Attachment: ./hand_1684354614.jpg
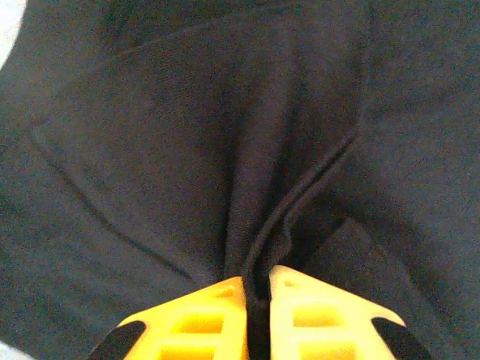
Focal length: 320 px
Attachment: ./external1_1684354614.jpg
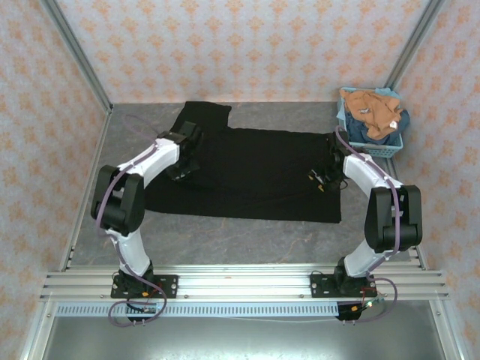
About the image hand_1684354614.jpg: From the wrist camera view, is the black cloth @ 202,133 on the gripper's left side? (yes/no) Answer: yes
